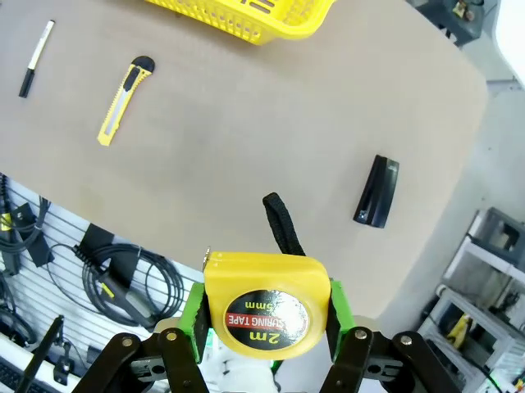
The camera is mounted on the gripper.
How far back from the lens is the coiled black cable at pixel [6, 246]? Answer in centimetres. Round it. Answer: 51 cm
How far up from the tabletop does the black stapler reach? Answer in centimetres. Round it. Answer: 5 cm
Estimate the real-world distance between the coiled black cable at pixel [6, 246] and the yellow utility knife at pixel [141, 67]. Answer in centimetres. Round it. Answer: 54 cm
